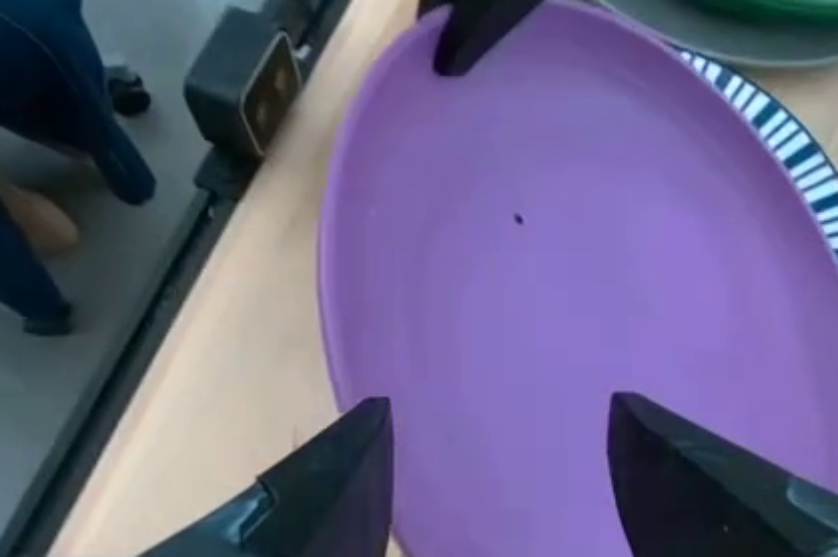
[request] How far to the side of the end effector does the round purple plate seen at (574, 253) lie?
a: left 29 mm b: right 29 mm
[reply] b: right 29 mm
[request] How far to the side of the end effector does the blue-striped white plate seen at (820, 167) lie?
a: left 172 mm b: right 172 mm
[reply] b: right 172 mm
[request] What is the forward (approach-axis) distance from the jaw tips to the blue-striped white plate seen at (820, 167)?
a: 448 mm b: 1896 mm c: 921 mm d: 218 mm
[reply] d: 218 mm
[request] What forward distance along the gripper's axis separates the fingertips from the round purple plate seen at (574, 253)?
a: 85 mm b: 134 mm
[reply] a: 85 mm
